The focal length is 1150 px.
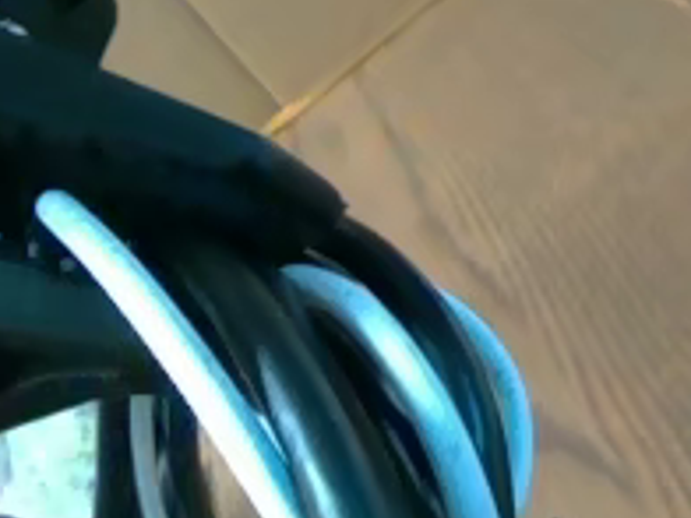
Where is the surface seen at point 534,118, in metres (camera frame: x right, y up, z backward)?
(0.116, 0.086, -0.694)

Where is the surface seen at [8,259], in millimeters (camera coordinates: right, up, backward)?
(-30, 0, -104)

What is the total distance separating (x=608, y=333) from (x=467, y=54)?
36.2 cm

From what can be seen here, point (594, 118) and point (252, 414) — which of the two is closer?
point (252, 414)

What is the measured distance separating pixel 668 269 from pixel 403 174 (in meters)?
0.274

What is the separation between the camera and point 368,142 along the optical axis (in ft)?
2.720

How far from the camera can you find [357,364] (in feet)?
0.309

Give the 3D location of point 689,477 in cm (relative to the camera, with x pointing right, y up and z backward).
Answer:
(13.0, -8.2, -42.2)

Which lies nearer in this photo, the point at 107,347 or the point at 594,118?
the point at 107,347

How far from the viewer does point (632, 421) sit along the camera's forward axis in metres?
0.463

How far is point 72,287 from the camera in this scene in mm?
103

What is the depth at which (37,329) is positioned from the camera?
0.103 metres

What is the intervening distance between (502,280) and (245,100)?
41.6 centimetres

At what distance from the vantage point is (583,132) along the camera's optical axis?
64.6cm

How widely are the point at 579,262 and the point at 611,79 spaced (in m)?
0.154

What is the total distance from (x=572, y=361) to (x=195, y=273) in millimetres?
437

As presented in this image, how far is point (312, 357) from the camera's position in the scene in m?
0.091

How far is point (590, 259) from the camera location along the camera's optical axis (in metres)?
0.558

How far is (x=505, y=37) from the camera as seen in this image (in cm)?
80.2

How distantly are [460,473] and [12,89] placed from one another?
5.2 centimetres
